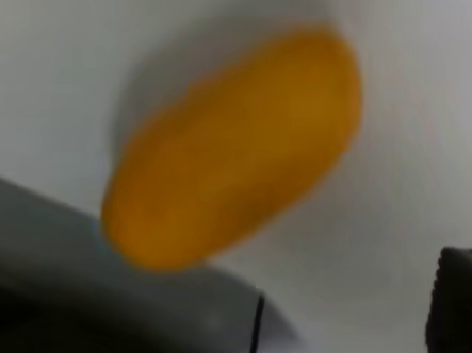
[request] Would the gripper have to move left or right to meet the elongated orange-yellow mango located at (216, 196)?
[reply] right
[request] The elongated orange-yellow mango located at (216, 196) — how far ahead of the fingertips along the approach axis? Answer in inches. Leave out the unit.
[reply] 4.8
